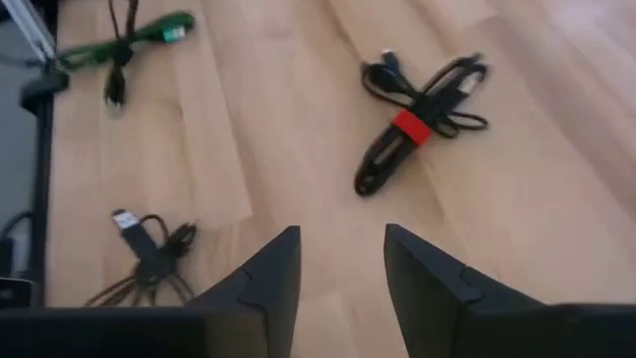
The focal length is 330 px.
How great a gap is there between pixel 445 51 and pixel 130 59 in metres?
0.333

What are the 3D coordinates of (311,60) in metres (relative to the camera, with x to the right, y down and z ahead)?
(-0.006, -0.118, 0.329)

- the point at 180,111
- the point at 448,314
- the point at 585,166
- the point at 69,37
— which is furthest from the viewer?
the point at 69,37

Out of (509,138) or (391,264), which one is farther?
(509,138)

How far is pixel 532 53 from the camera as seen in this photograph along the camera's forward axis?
0.286 meters

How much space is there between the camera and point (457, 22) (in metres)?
0.314

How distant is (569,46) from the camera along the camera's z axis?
0.282 metres

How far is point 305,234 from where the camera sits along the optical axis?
0.842 feet

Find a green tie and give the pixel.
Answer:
(125, 44)

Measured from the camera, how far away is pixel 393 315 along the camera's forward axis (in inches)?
8.74

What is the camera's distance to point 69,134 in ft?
1.151

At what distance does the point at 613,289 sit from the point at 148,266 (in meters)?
0.312

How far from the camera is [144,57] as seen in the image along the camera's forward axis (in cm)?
37.8

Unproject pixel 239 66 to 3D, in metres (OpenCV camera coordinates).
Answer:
(-0.082, -0.118, 0.344)

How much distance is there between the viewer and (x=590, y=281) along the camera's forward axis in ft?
0.687

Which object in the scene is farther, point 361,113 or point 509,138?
point 361,113

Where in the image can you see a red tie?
[418,124]

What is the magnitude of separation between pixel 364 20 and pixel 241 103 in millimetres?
152

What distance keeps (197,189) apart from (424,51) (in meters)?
0.244
